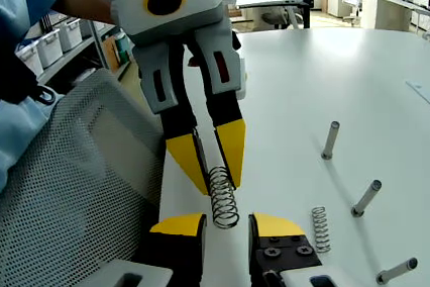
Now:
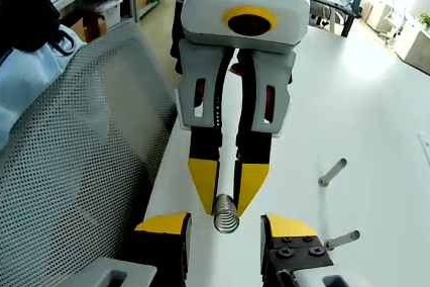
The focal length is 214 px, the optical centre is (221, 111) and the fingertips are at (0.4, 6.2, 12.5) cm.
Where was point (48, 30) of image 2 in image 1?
[29, 86]
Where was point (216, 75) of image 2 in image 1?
[168, 62]
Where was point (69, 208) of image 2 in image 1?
[78, 246]
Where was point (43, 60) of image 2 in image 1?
[28, 109]
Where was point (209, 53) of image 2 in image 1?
[157, 48]
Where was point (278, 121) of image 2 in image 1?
[235, 77]
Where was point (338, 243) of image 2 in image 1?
[365, 202]
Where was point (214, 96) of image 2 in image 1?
[171, 80]
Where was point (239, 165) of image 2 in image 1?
[216, 131]
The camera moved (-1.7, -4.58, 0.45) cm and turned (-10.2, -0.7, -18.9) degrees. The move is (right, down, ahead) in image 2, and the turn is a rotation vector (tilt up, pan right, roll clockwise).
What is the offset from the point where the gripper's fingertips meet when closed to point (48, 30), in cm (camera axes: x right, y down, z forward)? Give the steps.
In image 1: (29, 86)
Lens distortion: too large to triangulate
Estimated depth: about 15.8 cm
Right of the camera: about -18.1 cm
Down from the camera: about -8.5 cm
From the fingertips = (right, down, depth) - fingertips = (-18.1, -8.5, 15.8) - (0.4, 6.2, 12.5) = (-18.5, -14.7, 3.3) cm
Would the fingertips close on that exact spot? no
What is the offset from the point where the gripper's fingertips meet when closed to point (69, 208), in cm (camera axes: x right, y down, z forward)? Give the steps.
In image 1: (78, 246)
Lens distortion: noticeable, but triangulation still works here
With the camera's turn undone = (78, 246) rotated by (10.2, 0.7, 18.9) degrees = (64, 150)
Parallax in y = 150 - 208 = -58 px
Pixels from centre = 150 - 111 = 39 px
Depth = (focal length * move down - pixels from centre * move ahead) / parallax = (214 * (-4.58) - 39 * 0.45) / (-58) = (-980.12 - 17.55) / (-58) = -997.67 / (-58) = 17.2 cm
Right of the camera: about -16.6 cm
Down from the camera: about 10.5 cm
From the fingertips = (right, down, depth) - fingertips = (-16.6, 10.5, 17.2) - (0.4, 6.2, 12.5) = (-17.0, 4.3, 4.7) cm
Would the fingertips close on that exact spot? no
